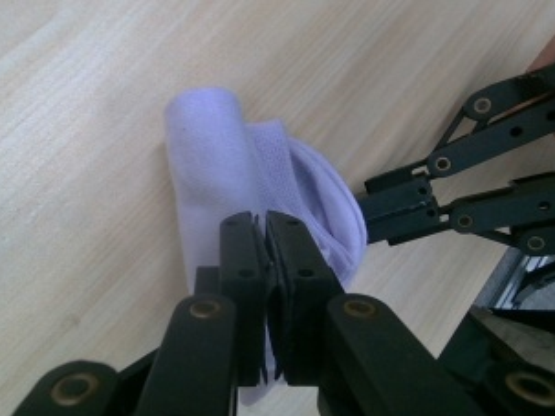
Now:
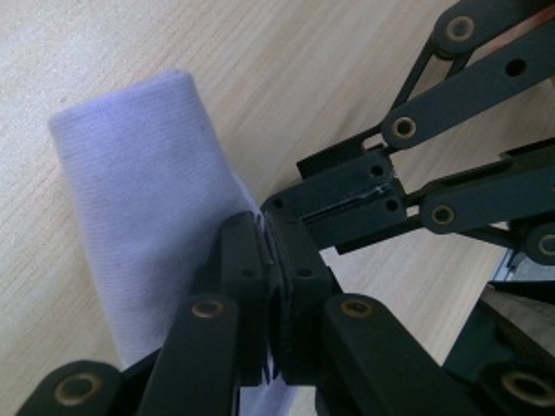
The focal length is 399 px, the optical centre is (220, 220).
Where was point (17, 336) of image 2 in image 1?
[139, 294]
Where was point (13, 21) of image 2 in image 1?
[156, 78]
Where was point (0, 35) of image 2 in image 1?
[148, 87]
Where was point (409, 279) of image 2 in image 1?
[417, 284]
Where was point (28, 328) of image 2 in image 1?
[146, 290]
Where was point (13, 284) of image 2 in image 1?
[140, 258]
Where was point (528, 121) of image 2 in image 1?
[519, 169]
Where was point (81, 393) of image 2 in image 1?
on the gripper
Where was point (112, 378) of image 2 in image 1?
on the gripper
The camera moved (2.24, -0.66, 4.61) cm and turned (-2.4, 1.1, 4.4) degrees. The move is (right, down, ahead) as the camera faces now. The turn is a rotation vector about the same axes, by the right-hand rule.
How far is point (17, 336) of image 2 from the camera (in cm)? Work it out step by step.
Match in image 1: (139, 294)
Lens distortion: small
Corrected for the turn = (139, 294) rotated by (2.4, -1.1, -4.4) degrees = (137, 283)
Shift in x = 137 − 17 = 120 px
Pixels from centre = 137 − 220 = -83 px
Depth = (focal length × move right − pixels from centre × move ahead) ÷ shift = (399 × 2.24 − (-83) × 4.61) ÷ 120 = (893.76 − (-382.63)) ÷ 120 = 1276.39 ÷ 120 = 10.6 cm
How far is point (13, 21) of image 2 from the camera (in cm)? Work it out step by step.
Match in image 1: (156, 78)
Lens distortion: small
Corrected for the turn = (156, 78) rotated by (2.4, -1.1, -4.4) degrees = (135, 64)
Shift in x = 135 − 13 = 122 px
Pixels from centre = 135 − 220 = -85 px
Depth = (focal length × move right − pixels from centre × move ahead) ÷ shift = (399 × 2.24 − (-85) × 4.61) ÷ 122 = (893.76 − (-391.85)) ÷ 122 = 1285.61 ÷ 122 = 10.5 cm
